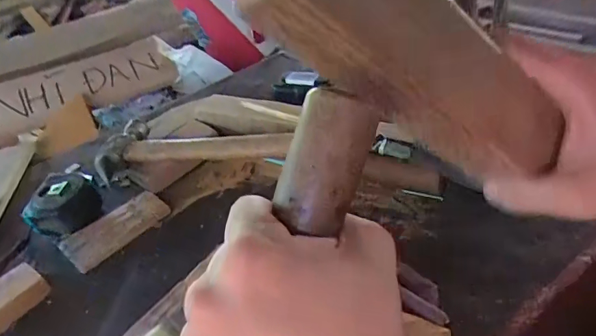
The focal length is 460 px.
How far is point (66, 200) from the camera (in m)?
0.501
